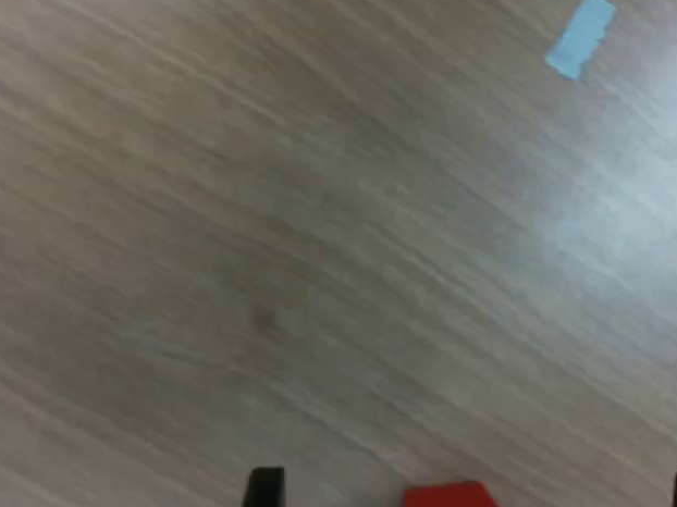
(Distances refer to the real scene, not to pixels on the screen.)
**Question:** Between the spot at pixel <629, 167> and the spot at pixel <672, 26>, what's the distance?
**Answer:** About 4 centimeters, straight-line.

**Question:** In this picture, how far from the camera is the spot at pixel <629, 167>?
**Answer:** The camera is 20 centimeters from the spot at pixel <629, 167>.

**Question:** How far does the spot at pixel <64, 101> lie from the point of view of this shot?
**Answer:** It's 17 centimeters away.

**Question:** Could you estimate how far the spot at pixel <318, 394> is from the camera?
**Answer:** The spot at pixel <318, 394> sits about 20 centimeters away.

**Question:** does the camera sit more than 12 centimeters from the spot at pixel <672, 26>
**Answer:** yes

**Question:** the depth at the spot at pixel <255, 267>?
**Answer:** The depth is 19 centimeters.

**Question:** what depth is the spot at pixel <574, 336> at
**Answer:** 21 centimeters or so.

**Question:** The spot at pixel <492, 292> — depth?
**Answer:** Depth: 20 centimeters.

